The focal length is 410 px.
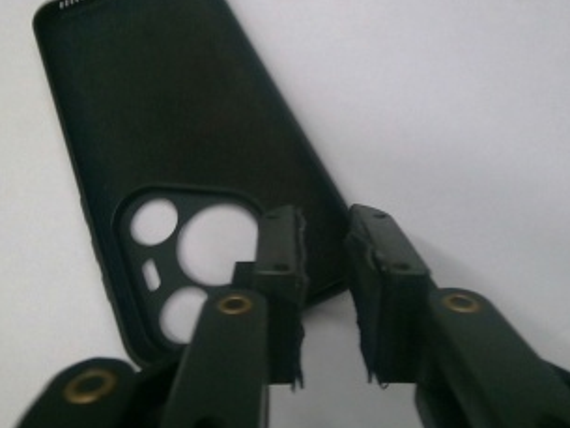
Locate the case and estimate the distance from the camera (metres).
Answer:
(172, 109), 0.158 metres

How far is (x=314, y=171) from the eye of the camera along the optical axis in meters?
0.143

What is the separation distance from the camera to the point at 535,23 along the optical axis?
0.525 ft

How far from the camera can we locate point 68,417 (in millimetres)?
50

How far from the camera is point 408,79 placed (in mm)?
156

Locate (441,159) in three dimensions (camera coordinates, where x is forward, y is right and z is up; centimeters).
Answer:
(14.3, 5.5, 1.9)

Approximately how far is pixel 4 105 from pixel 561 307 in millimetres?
219

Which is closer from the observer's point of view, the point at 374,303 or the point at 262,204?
the point at 374,303

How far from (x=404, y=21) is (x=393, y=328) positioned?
14.0 cm

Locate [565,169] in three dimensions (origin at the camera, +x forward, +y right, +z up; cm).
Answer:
(13.8, 9.6, 1.5)

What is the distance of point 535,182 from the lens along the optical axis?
0.449 feet

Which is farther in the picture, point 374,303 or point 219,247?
point 219,247

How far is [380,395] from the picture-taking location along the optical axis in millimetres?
119

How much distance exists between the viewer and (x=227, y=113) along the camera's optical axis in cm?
15.6

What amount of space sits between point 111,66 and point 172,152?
5.2cm

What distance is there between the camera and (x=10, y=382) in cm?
13.0

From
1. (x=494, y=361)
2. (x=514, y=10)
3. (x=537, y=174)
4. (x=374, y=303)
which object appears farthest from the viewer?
(x=514, y=10)

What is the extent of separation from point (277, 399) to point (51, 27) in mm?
181
